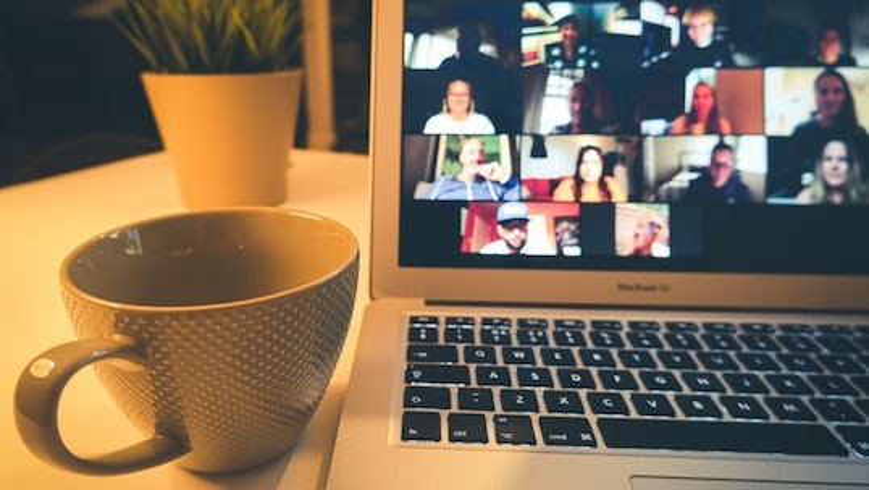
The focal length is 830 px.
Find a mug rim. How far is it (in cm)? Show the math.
Position in the image: (209, 306)
Opposite edges: (60, 277), (357, 241)
Size in pixels = sqrt((357 - 60)^2 + (277 - 241)^2) = 299 px
Physical size: about 10.5 cm
Distance = focal length * physical size / size in pixels = 830 * 10.5 / 299 = 29.1 cm
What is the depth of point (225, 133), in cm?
58.9
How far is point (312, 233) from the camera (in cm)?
35.8
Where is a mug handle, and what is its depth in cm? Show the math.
Position in the image: (47, 403)
Opposite edges: (31, 363), (144, 468)
Size in pixels = sqrt((144 - 31)^2 + (468 - 363)^2) = 154 px
Physical size: about 4.9 cm
Distance = focal length * physical size / size in pixels = 830 * 4.9 / 154 = 26.4 cm
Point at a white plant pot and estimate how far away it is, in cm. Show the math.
Position in the image: (226, 133)
Opposite edges: (142, 81), (286, 168)
Size in pixels = sqrt((286 - 142)^2 + (168 - 81)^2) = 168 px
Physical size: about 12.1 cm
Distance = focal length * physical size / size in pixels = 830 * 12.1 / 168 = 59.8 cm
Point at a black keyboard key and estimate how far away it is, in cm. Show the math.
Position in the image: (717, 435)
Opposite edges: (601, 432), (847, 451)
Size in pixels = sqrt((847 - 601)^2 + (451 - 432)^2) = 247 px
Physical size: about 10.2 cm
Distance = focal length * physical size / size in pixels = 830 * 10.2 / 247 = 34.3 cm
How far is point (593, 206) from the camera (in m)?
0.471
